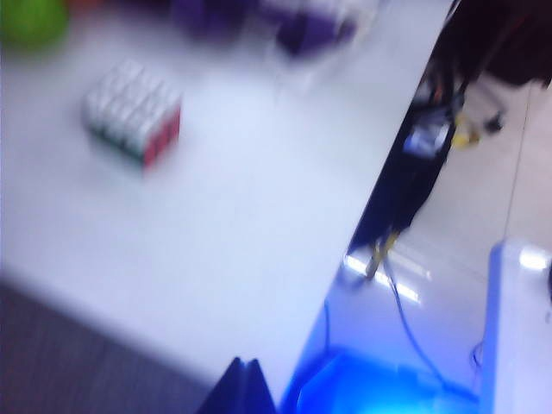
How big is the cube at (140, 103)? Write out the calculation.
Physical size ≈ 7.0 cm
Endpoints: (112, 144), (159, 79)
Size in the image = √((159 − 112)² + (144 − 79)²) = 80 px
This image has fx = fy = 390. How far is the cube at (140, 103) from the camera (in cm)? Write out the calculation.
Depth = focal length × physical size / size in the image = 390 × 7.0 / 80 = 34.1 cm
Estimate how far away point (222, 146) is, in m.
0.404
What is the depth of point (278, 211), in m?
0.392
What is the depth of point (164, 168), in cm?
37.6
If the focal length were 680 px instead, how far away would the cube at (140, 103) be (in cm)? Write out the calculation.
Depth = focal length × physical size / size in the image = 680 × 7.0 / 80 = 59.5 cm
